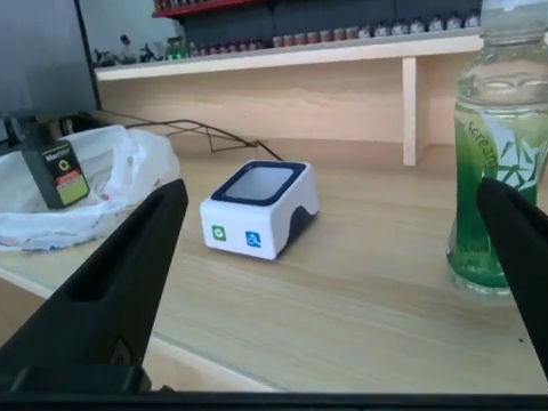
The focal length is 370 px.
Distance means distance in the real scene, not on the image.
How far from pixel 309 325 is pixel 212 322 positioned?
0.090m

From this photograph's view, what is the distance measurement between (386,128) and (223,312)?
46.4cm

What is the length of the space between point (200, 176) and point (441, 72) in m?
0.431

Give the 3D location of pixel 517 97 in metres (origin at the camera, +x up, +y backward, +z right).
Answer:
(0.065, -0.214, 0.147)

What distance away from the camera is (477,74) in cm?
23.2

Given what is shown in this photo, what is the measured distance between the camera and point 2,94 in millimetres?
945

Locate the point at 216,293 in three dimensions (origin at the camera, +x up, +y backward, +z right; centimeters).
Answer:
(-8.7, -37.7, -5.6)

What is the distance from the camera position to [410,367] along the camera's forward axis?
0.260 meters

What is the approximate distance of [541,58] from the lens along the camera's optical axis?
20.9 centimetres

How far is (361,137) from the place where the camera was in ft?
2.290

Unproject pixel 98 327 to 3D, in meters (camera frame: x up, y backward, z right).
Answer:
(-0.023, -0.074, -0.033)

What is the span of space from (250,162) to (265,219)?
0.403 feet

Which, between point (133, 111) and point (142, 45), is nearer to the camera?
point (133, 111)

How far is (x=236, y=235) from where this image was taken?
41.0 cm

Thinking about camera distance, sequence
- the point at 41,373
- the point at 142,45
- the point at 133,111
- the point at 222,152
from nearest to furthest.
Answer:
the point at 41,373, the point at 222,152, the point at 133,111, the point at 142,45

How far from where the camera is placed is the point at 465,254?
28.8 centimetres

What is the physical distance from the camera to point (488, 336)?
0.266m

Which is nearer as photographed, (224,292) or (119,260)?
(119,260)

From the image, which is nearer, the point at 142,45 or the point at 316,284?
the point at 316,284

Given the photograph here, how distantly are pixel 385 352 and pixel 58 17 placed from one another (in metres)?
0.944

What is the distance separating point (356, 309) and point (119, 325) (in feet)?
0.875

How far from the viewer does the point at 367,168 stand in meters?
0.578

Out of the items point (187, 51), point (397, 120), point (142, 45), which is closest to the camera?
point (397, 120)
